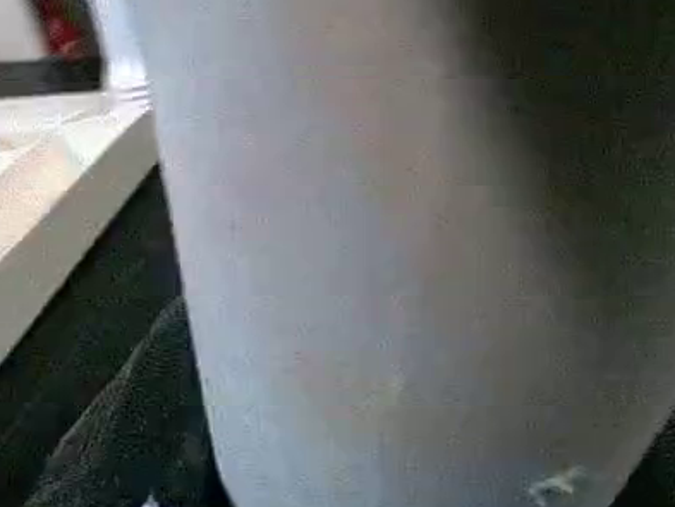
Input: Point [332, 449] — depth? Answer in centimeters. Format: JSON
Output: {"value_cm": 6.1}
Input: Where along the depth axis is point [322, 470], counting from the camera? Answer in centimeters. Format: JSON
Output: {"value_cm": 6.4}
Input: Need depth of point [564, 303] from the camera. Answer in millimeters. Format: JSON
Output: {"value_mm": 49}
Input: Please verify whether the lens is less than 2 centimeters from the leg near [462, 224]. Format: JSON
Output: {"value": false}
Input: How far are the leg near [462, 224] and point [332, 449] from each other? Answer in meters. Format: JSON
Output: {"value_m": 0.027}
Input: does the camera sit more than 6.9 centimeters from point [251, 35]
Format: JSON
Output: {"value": false}
